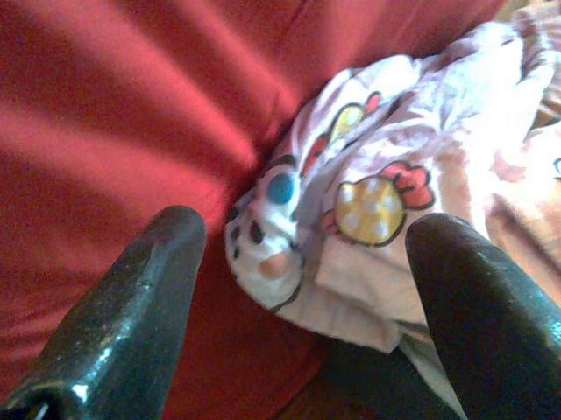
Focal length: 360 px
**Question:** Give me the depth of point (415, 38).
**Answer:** 44 centimetres

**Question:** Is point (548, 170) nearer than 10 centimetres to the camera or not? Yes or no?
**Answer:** no

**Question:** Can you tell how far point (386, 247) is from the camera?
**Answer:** 29 centimetres

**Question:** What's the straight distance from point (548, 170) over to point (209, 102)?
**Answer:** 32 centimetres

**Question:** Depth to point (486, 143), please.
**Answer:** 33 centimetres

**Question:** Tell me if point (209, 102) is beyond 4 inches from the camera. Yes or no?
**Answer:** yes

